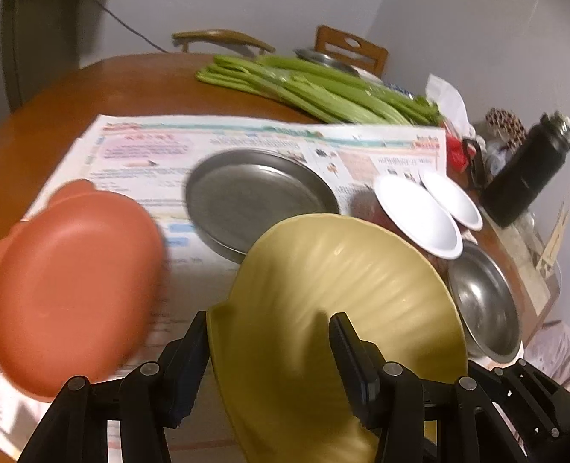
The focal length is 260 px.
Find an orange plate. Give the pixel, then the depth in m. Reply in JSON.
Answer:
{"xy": [70, 282], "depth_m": 0.132}

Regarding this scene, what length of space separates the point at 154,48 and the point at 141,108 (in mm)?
1063

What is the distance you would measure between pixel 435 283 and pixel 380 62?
4.660 feet

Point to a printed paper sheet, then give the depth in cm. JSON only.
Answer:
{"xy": [237, 137], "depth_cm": 30.9}

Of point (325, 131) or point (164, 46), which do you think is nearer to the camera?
point (325, 131)

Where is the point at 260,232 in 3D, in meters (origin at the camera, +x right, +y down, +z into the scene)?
(-0.021, 0.001, 0.222)

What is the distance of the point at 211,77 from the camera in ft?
1.330

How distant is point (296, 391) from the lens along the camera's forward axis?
0.380 ft

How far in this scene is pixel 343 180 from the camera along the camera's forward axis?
310mm

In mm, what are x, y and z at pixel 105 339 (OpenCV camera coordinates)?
(-108, 64, 122)

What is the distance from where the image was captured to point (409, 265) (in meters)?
0.149

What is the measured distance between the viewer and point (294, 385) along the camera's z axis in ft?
0.385

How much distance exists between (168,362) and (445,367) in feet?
0.487

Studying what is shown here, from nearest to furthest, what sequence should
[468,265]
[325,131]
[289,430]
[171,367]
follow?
[171,367] → [289,430] → [468,265] → [325,131]

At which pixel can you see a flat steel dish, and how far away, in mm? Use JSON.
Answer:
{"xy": [258, 196], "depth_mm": 250}

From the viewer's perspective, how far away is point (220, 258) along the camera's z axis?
0.637ft

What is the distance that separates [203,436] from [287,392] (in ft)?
0.204

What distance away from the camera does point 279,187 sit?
0.873ft

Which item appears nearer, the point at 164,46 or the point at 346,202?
the point at 346,202

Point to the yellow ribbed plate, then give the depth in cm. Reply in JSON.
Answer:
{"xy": [343, 299], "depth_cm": 14.7}

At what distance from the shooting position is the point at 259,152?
0.270 metres

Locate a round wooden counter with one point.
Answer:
(23,137)
